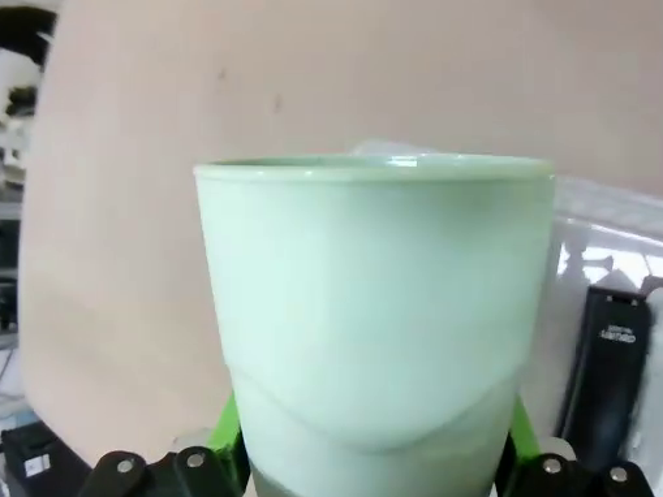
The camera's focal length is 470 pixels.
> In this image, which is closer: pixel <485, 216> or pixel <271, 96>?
pixel <485, 216>
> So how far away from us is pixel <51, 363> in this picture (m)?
0.487
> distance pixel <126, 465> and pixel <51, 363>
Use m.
0.496
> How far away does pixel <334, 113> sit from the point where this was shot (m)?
0.289
